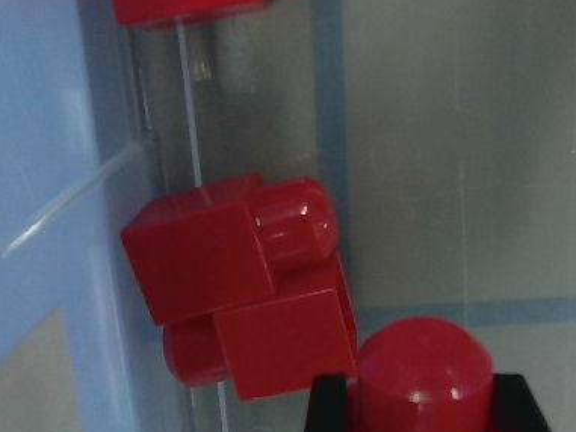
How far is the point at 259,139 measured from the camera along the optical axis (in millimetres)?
230

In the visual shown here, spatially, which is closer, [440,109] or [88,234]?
[88,234]

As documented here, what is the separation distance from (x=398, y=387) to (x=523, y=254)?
128mm

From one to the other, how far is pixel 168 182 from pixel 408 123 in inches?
3.20

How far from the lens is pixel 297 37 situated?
0.219 meters

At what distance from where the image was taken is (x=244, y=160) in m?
0.232

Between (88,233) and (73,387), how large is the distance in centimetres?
3.9

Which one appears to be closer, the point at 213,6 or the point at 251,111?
the point at 213,6

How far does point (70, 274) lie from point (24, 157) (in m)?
0.035

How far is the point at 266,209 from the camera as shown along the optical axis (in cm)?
20.4

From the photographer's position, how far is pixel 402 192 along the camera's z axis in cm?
23.3

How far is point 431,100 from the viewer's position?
0.223 m

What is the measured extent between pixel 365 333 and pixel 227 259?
7.1 centimetres

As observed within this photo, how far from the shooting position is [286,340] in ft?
0.689

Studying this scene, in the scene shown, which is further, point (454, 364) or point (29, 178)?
point (29, 178)

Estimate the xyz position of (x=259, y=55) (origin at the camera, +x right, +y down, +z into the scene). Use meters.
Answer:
(-0.009, -0.051, 0.221)

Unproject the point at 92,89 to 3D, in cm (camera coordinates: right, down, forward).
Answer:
(-5.3, -3.5, 19.7)

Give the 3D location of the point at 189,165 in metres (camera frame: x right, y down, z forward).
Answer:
(-0.032, -0.017, 0.234)

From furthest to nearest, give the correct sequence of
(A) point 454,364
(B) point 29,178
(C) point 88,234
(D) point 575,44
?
(D) point 575,44 → (C) point 88,234 → (B) point 29,178 → (A) point 454,364

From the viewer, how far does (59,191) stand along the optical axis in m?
0.178

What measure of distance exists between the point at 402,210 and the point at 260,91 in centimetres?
6.2

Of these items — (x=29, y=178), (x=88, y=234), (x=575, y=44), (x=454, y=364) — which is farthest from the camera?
(x=575, y=44)

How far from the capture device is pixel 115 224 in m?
0.209
